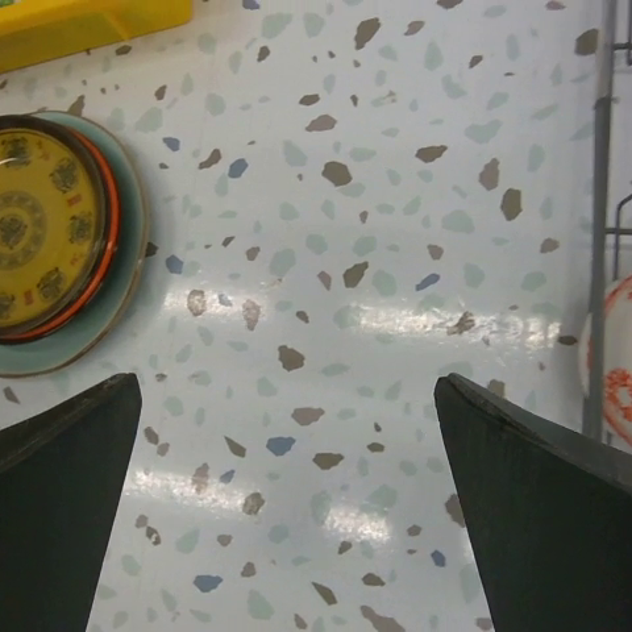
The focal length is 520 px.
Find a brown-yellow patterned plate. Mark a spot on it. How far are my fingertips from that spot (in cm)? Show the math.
Where the fingertips would meet: pixel (284, 386), depth ≈ 14.9 cm
Brown-yellow patterned plate: pixel (5, 224), depth ≈ 35.4 cm
Ahead = object depth − fingertip depth = 35.4 − 14.9 = 20.5 cm
Right of the fingertips ≈ -19.4 cm
Down from the fingertips ≈ -8.6 cm
Total distance = √(ahead² + right² + down²) = √(20.5² + (-19.4)² + (-8.6)²) = 29.5 cm
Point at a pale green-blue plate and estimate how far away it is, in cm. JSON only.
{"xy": [58, 349], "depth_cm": 35.4}
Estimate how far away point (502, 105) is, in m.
0.327
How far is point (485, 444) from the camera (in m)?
0.113
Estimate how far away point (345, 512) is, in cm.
32.2
